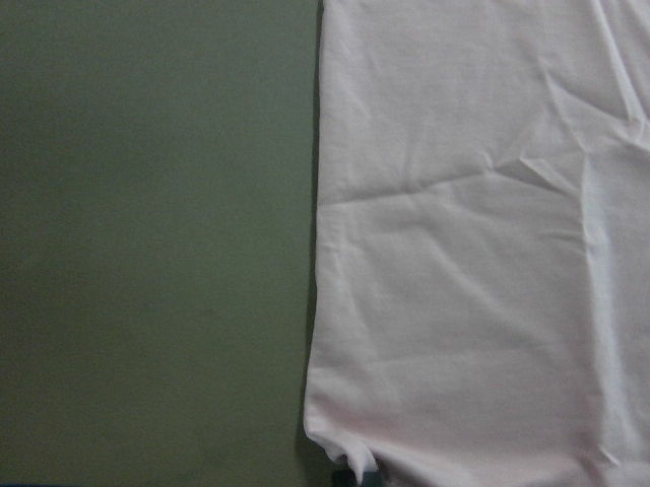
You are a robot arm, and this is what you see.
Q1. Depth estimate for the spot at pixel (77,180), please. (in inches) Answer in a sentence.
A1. From where the picture was taken, the spot at pixel (77,180) is about 6.5in away.

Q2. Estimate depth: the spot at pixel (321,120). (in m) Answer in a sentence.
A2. The spot at pixel (321,120) appears at a camera distance of 0.179m.

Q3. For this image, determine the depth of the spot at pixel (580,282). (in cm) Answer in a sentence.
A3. From the viewpoint of this photo, the spot at pixel (580,282) is 17.9cm away.

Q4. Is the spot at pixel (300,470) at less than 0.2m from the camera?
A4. yep

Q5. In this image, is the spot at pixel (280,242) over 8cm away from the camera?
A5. yep

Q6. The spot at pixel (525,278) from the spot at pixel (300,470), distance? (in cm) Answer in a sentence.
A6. The segment joining the spot at pixel (525,278) and the spot at pixel (300,470) has a length of 10.6cm.

